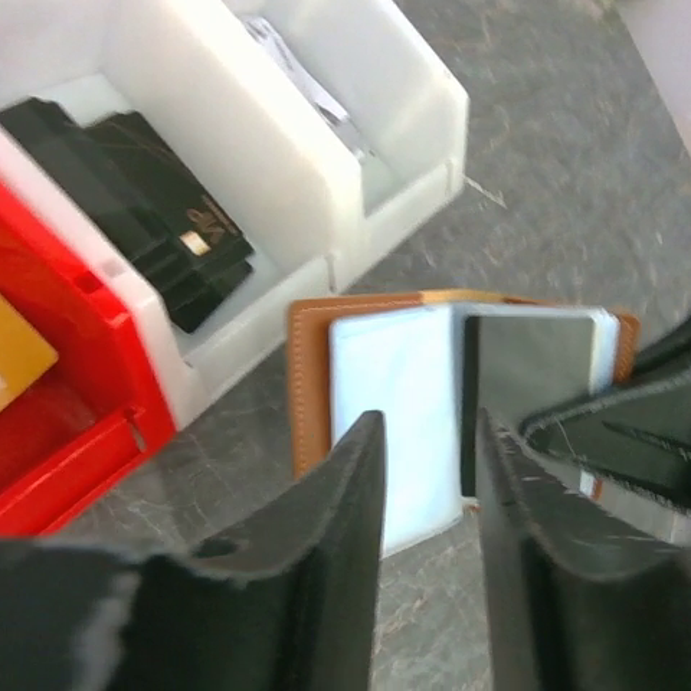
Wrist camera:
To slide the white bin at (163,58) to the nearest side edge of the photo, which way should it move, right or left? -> left
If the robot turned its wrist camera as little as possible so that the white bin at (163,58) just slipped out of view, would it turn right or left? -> right
